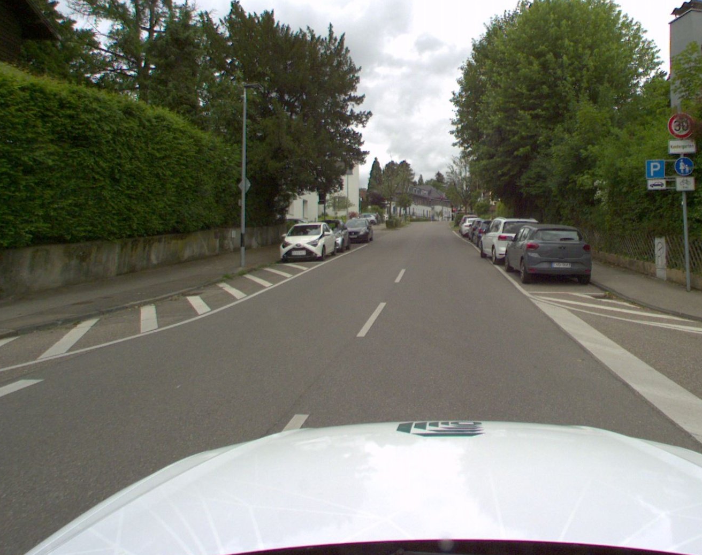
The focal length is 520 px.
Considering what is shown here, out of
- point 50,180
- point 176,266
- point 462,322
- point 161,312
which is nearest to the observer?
point 462,322

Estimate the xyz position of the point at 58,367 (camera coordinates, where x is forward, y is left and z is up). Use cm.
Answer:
(685, 333, -100)

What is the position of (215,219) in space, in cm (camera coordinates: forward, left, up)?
(2111, 505, 228)

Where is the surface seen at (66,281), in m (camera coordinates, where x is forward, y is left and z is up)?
(13.82, 6.68, -0.02)

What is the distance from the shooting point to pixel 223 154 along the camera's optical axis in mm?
21116

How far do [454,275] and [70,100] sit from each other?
33.3 feet

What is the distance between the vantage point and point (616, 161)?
13.4m

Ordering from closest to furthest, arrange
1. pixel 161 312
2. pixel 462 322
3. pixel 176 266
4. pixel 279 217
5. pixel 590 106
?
pixel 462 322 < pixel 161 312 < pixel 176 266 < pixel 590 106 < pixel 279 217

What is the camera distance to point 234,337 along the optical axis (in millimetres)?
7849

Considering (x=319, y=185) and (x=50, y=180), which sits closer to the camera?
(x=50, y=180)

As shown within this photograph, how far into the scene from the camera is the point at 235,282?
590 inches

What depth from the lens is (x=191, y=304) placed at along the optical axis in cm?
1131

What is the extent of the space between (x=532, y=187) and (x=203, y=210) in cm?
1605

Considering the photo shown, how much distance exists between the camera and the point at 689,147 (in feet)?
34.7

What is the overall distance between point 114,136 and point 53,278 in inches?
146

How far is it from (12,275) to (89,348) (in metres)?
5.77

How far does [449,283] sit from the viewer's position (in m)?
12.7

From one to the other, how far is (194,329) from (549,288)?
7.82 meters

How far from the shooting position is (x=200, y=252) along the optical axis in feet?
68.0

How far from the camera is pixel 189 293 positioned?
13.1 meters

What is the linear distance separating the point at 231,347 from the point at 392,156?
49124mm

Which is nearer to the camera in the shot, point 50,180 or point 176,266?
point 50,180

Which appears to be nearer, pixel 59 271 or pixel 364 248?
pixel 59 271
